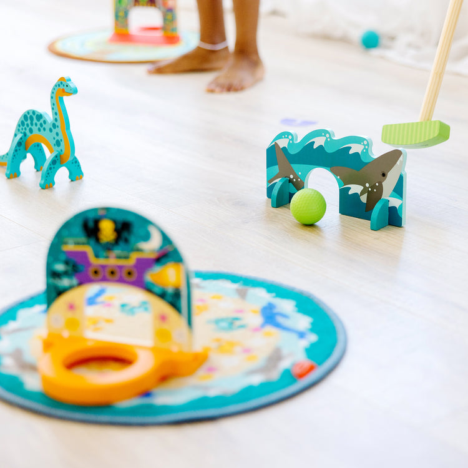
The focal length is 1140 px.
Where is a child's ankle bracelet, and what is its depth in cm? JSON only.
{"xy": [213, 45], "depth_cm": 219.1}
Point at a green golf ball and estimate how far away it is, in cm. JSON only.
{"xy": [308, 206], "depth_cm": 145.7}
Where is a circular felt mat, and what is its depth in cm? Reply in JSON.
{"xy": [118, 50], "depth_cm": 236.2}
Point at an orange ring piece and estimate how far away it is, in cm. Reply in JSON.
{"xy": [112, 380], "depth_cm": 115.5}
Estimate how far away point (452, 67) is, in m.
2.224
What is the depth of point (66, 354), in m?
1.189
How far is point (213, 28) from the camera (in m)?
2.163
